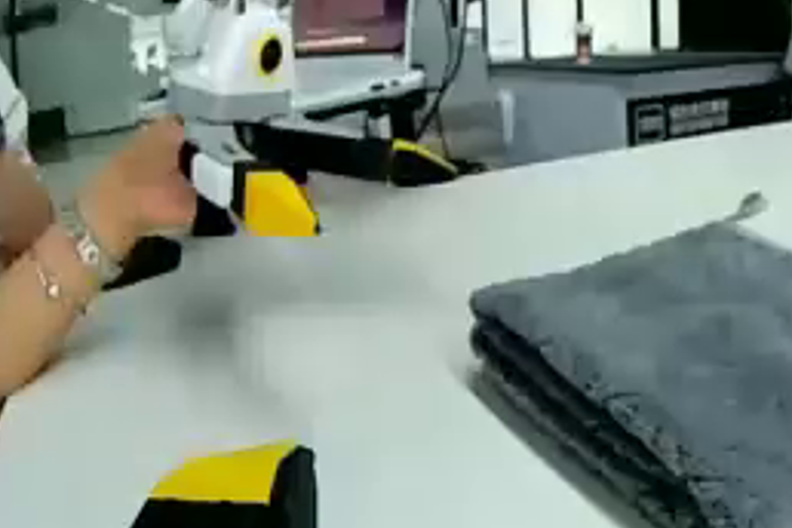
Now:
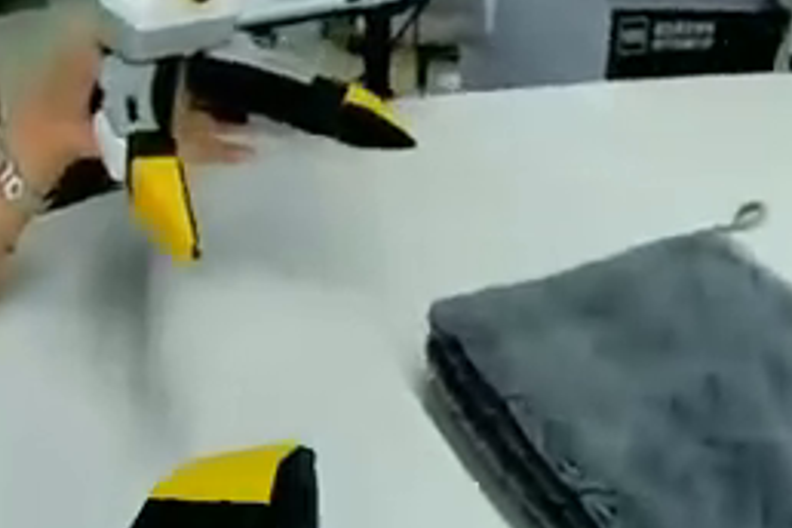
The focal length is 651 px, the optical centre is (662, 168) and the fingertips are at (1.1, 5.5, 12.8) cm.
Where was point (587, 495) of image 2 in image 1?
[612, 401]
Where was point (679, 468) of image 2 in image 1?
[697, 375]
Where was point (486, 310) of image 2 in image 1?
[518, 288]
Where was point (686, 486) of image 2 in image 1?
[704, 389]
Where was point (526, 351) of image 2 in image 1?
[554, 308]
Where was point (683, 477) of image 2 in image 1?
[701, 382]
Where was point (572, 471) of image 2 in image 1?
[597, 384]
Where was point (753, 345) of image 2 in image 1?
[761, 292]
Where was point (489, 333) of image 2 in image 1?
[520, 299]
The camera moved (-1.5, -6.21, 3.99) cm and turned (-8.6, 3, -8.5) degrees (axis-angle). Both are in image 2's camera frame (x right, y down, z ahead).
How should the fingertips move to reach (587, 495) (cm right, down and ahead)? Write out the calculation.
Match in image 1: (612, 401)
Lens distortion: too large to triangulate
Estimated depth ≈ 20.0 cm
Right of the camera ≈ -2.5 cm
Down from the camera ≈ 11.1 cm
From the fingertips = (right, down, depth) - fingertips = (-2.5, 11.1, 20.0) - (1.1, 5.5, 12.8) = (-3.6, 5.6, 7.2) cm
Between the fingers? no
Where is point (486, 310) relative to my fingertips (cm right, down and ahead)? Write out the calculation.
Match in image 1: (518, 288)
Lens distortion: small
Corrected for the turn = (518, 288) rotated by (8.6, -3, 8.5) degrees = (475, 165)
Disparity in y = 165 - 310 = -145 px
Pixels from centre = 165 - 168 = -3 px
Depth = (focal length * move down - pixels from centre * move ahead) / disparity = (651 * (-6.21) - (-3) * 3.99) / (-145) = (-4042.71 - (-11.97)) / (-145) = -4030.74 / (-145) = 27.8 cm
Right of the camera ≈ -7.8 cm
Down from the camera ≈ 6.3 cm
From the fingertips = (right, down, depth) - fingertips = (-7.8, 6.3, 27.8) - (1.1, 5.5, 12.8) = (-8.9, 0.8, 15.0) cm
Between the fingers? no
